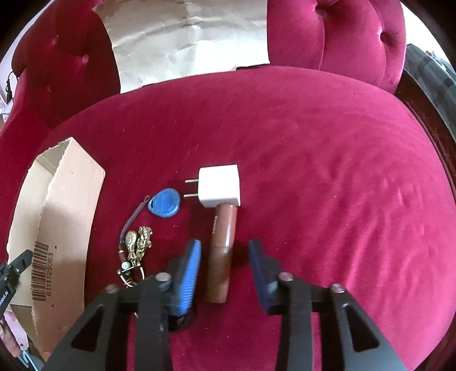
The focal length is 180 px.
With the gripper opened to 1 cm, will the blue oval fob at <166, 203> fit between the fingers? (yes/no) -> no
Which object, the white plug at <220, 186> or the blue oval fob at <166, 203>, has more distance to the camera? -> blue oval fob
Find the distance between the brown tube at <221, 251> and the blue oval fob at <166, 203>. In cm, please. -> 6.7
